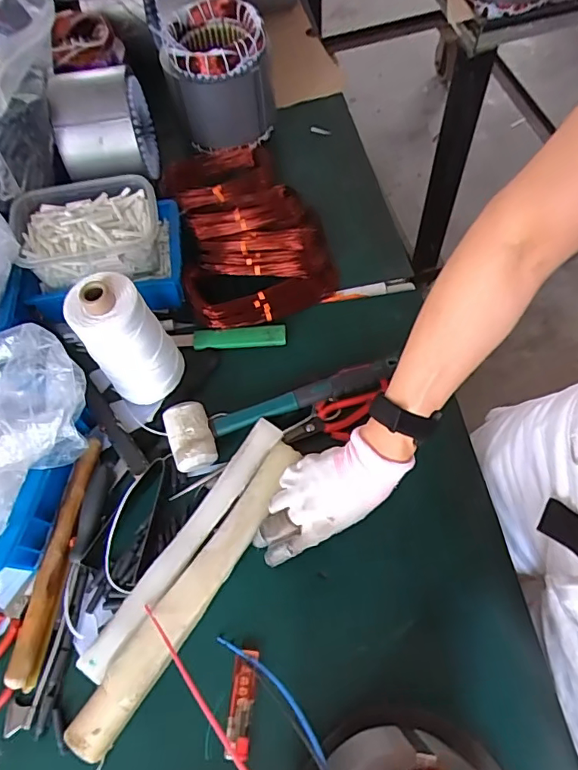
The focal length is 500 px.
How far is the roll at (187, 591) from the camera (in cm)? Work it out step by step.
Opposite edges: (290, 447), (77, 755)
Physical size ≈ 37.7 cm
Apparent size = √((290 - 77)² + (755 - 447)²) = 374 px
Distance = focal length × physical size / apparent size = 500 × 37.7 / 374 = 50.4 cm
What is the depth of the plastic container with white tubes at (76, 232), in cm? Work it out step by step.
Opposite edges: (14, 235), (158, 212)
Physical size ≈ 18.0 cm
Apparent size = √((158 - 14)² + (235 - 212)²) = 146 px
Distance = focal length × physical size / apparent size = 500 × 18.0 / 146 = 61.6 cm
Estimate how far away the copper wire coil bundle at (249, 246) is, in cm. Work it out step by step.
Opposite edges: (234, 149), (268, 323)
Physical size ≈ 24.7 cm
Apparent size = √((268 - 234)² + (323 - 149)²) = 177 px
Distance = focal length × physical size / apparent size = 500 × 24.7 / 177 = 69.8 cm
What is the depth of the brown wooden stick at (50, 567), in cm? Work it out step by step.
Opposite edges: (96, 438), (16, 690)
Physical size ≈ 27.9 cm
Apparent size = √((96 - 16)² + (690 - 438)²) = 264 px
Distance = focal length × physical size / apparent size = 500 × 27.9 / 264 = 52.8 cm
